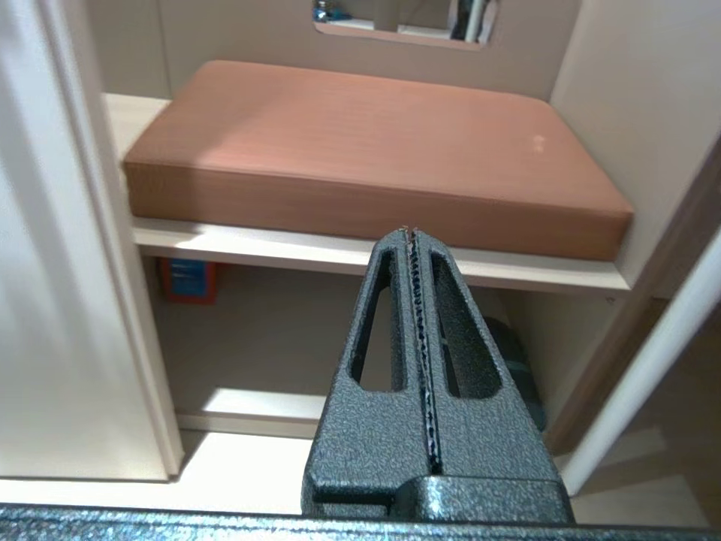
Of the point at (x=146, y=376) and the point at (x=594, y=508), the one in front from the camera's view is the point at (x=146, y=376).
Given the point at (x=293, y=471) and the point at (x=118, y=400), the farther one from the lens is the point at (x=293, y=471).
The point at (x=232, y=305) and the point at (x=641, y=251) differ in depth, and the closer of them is the point at (x=641, y=251).
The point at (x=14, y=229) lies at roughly 49.5 centimeters from the camera.
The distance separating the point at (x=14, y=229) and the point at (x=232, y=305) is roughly 55.3 centimeters.
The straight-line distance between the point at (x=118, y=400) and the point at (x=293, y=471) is 31.9 centimeters.
